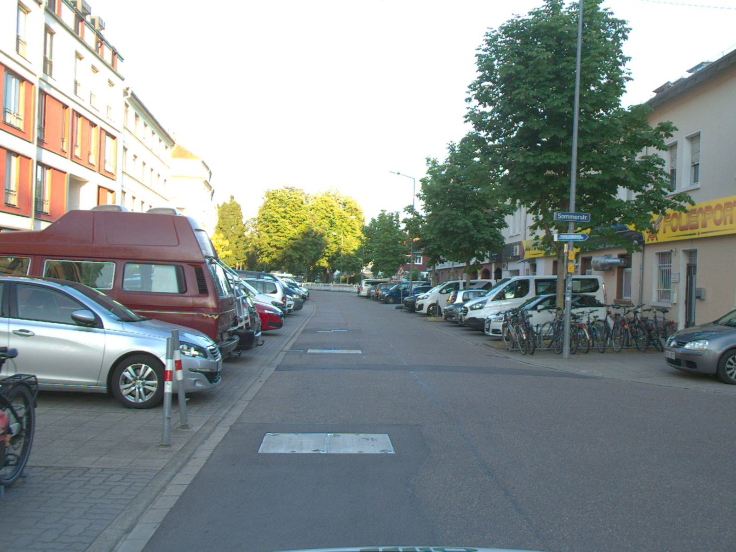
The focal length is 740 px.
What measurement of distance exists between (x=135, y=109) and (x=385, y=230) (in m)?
27.2

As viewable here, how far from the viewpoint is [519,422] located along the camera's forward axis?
28.9 ft

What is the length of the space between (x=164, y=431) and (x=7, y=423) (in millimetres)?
3351

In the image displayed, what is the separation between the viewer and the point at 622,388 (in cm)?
1243

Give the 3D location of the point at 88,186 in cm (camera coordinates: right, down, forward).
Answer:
(-1715, -522, 4579)

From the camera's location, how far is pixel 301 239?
68719 millimetres

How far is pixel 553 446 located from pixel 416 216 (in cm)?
4291

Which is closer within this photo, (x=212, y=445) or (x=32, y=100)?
(x=212, y=445)

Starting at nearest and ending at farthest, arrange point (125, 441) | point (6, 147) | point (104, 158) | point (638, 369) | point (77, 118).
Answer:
point (125, 441) < point (638, 369) < point (6, 147) < point (77, 118) < point (104, 158)

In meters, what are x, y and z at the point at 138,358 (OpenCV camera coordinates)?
(-2.74, 0.94, 8.93)

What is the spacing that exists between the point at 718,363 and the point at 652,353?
4901 mm

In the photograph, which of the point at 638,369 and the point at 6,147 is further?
the point at 6,147

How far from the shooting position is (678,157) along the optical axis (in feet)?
80.0

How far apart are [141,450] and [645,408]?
269 inches

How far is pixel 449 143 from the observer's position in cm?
3523

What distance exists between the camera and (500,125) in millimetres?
19892

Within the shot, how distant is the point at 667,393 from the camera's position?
39.6 ft

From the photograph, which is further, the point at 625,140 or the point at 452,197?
the point at 452,197

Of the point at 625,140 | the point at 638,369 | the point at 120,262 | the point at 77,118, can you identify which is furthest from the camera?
the point at 77,118

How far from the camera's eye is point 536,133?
1966 centimetres

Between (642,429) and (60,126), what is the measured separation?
38.9 metres

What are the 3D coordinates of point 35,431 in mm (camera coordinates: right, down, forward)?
(-2474, 1104, 5568)

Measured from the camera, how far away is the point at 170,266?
11.5 m
